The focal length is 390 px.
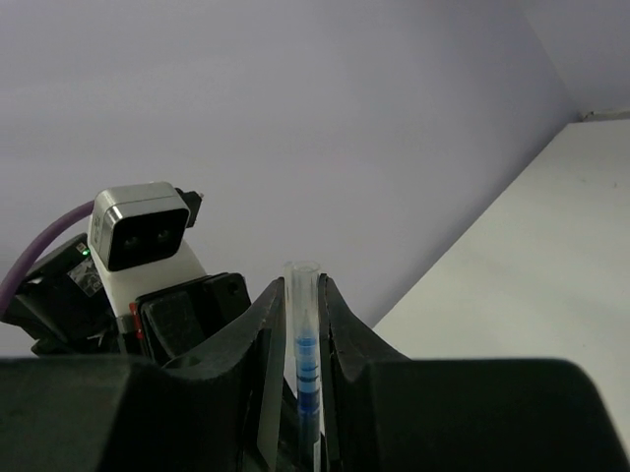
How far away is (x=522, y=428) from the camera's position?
0.030 metres

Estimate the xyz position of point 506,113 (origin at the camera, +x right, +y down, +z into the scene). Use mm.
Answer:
(335, -221, 682)

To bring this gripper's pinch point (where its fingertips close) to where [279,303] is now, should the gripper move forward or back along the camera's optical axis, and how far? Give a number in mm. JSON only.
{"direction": "back", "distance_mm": 33}

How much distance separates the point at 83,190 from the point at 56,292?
0.373 meters

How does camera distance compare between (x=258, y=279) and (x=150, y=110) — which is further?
(x=258, y=279)

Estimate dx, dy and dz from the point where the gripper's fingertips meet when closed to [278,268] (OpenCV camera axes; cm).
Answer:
(-6.0, 3.1, 50.6)

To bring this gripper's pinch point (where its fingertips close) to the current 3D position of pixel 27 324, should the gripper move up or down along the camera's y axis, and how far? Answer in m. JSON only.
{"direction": "down", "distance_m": 0.038}

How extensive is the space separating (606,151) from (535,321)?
0.303 meters

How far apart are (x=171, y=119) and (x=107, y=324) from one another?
1.289 feet

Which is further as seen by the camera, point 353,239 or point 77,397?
point 353,239

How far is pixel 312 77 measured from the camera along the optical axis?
594mm

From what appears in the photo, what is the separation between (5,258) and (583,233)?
794mm

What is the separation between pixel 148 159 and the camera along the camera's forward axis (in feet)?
1.858

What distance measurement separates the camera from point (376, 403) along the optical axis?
32 millimetres

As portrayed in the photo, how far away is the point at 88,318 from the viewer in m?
0.249

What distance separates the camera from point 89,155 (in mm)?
546

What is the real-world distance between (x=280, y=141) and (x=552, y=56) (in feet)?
1.638

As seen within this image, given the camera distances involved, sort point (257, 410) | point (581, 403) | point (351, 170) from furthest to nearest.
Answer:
point (351, 170) > point (257, 410) > point (581, 403)

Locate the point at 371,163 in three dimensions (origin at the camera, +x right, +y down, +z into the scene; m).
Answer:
(0.091, -0.125, 0.648)

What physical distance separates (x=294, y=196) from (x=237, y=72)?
0.667 ft

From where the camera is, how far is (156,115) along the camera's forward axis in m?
0.555

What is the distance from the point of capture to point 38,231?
1.812ft

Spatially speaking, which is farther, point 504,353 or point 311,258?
point 311,258

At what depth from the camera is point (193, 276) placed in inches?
8.98

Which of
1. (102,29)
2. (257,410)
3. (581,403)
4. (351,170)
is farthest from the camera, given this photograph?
(351,170)

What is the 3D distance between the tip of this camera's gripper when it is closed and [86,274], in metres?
0.167

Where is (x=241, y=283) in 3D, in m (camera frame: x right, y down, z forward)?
(-0.044, 0.026, 0.227)
